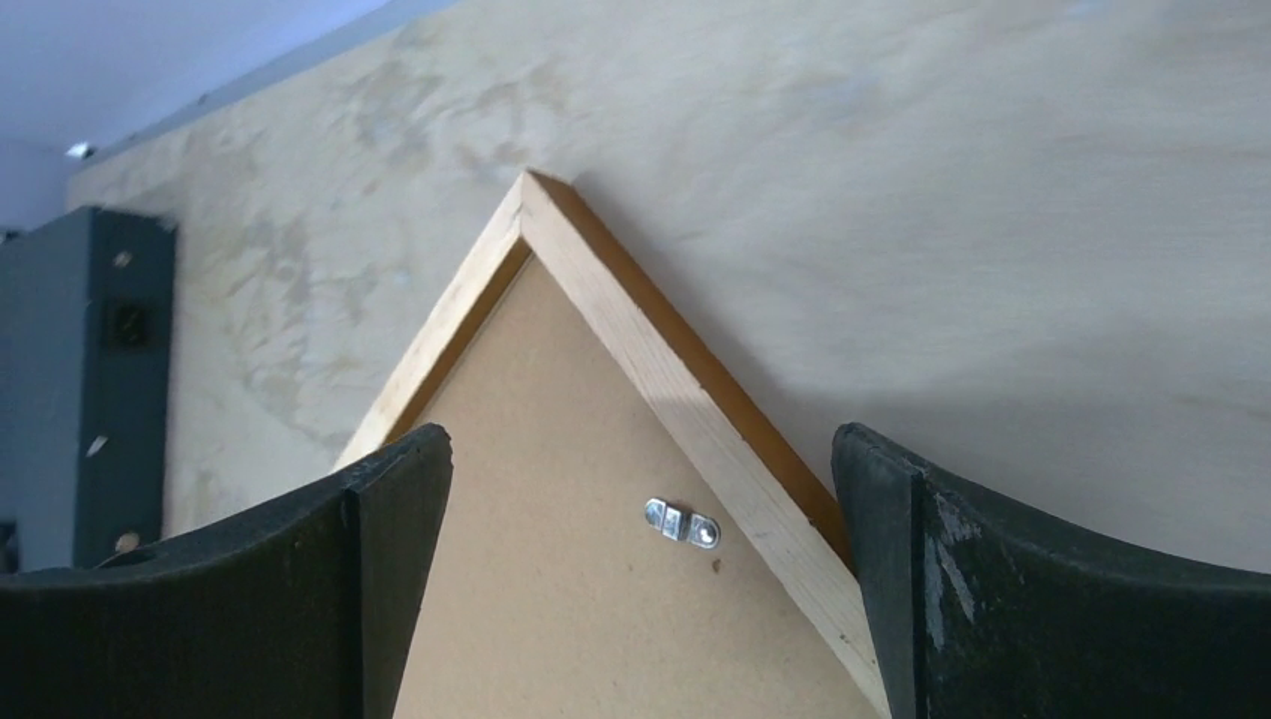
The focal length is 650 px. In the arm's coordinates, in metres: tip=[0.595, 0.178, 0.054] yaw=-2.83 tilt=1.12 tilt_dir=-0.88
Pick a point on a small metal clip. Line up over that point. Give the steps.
Small metal clip: at (681, 525)
Spot straight below the gripper: (690, 436)
Offset right in the image: about -0.010 m
Offset up in the image: about -0.024 m
Image right, in the arm's axes = (cos(yaw), sin(yaw)) = (cos(-2.83), sin(-2.83)) = (-0.952, -0.307)
Image up, in the arm's axes = (-sin(yaw), cos(yaw)) = (0.307, -0.952)
Move = offset right * image right + offset up * image up = -0.010 * (-0.952, -0.307) + (-0.024) * (0.307, -0.952) = (0.002, 0.026) m
Goal = tip + move = (0.595, 0.178) + (0.002, 0.026) = (0.597, 0.204) m
Distance to move = sqrt(0.002^2 + 0.026^2) = 0.026 m
Already lined up (within 0.02 m)? 0.026 >= 0.02, so no
